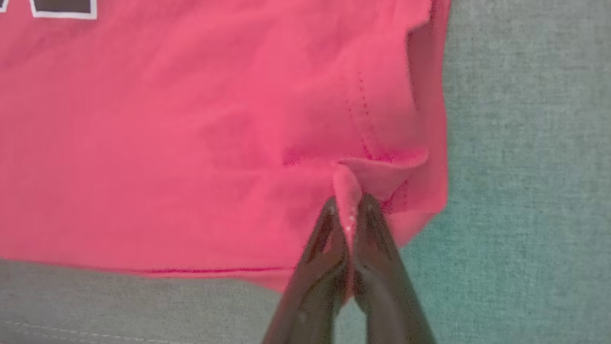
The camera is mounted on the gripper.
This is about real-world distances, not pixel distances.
Prompt: what is distance between pixel x=283, y=164 and pixel x=103, y=141
Response: 0.082 meters

Prompt: From where the camera sits, does pixel x=103, y=141 lie nearer than pixel x=486, y=24?
Response: no

Prompt: Compute the depth of pixel x=283, y=164 in camera coordinates.
Response: 0.131 meters

Prompt: Pixel x=558, y=32 and pixel x=117, y=168: which is further from the camera?
Response: pixel x=117, y=168

Prompt: camera to pixel x=546, y=284 distance pls
Response: 0.122 meters

